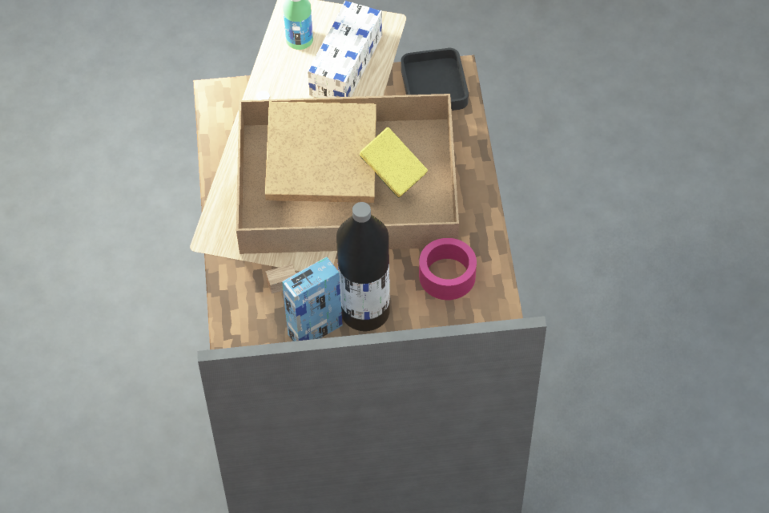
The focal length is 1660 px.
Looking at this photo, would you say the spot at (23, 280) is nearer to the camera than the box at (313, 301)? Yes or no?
No.

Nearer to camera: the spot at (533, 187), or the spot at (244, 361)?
spot at (244, 361)

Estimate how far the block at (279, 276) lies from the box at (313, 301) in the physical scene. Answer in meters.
0.17

